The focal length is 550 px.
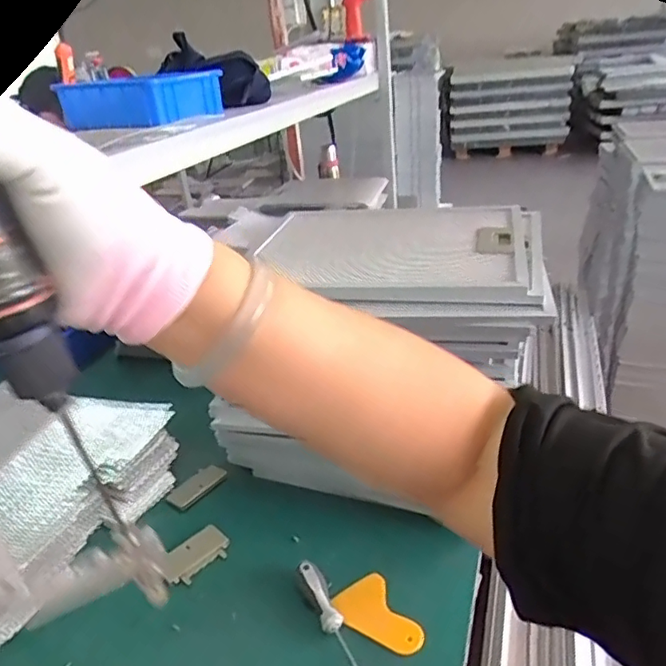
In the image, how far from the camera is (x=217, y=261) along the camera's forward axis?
267 mm

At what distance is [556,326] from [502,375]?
2.592 feet

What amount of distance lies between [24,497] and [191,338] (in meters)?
0.543

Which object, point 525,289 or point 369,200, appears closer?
point 525,289

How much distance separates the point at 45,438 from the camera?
0.772 m

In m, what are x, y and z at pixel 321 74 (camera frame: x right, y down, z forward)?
(-0.029, -0.652, 1.399)

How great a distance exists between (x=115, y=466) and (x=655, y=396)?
1.347 meters

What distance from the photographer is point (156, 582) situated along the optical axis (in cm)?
29.2

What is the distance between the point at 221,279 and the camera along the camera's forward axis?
0.868 ft

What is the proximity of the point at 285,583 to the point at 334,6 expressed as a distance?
5.491 feet

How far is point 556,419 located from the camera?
0.302m

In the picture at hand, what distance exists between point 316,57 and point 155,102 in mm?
679

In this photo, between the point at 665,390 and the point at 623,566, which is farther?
the point at 665,390

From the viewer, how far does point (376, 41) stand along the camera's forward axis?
1.700 metres

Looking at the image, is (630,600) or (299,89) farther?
(299,89)

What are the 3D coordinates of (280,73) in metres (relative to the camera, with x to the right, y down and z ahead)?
(-0.133, -0.662, 1.412)

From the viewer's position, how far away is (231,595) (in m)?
0.642

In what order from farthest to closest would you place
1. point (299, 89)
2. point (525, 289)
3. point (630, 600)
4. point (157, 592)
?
point (299, 89)
point (525, 289)
point (157, 592)
point (630, 600)

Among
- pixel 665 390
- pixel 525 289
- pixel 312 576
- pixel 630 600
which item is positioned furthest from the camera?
pixel 665 390

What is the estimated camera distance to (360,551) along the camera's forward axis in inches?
27.52

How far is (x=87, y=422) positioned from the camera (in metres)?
0.775

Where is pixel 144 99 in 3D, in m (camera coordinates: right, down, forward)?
(-0.289, -0.359, 0.852)

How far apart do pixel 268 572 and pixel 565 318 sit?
99.5 centimetres
